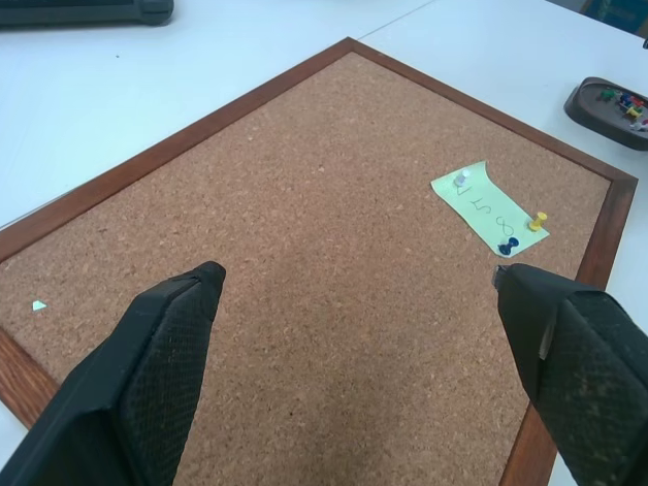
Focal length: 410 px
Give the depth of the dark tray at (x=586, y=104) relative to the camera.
398 millimeters.
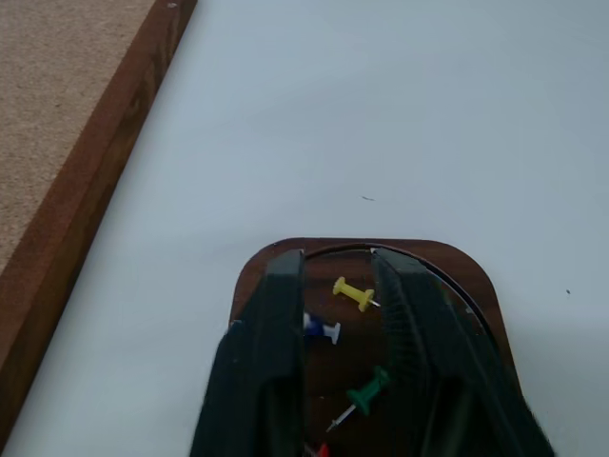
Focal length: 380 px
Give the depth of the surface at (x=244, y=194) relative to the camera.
171 millimeters.
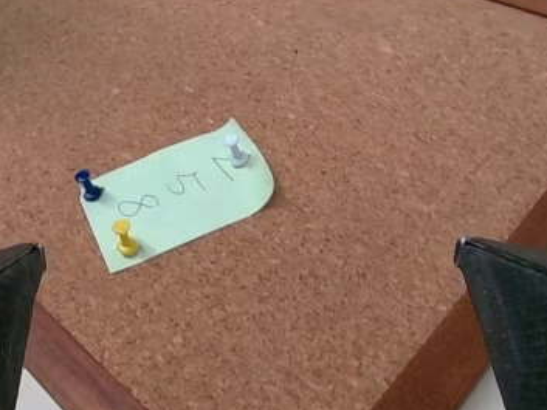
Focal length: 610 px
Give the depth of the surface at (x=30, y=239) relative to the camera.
233 millimeters.
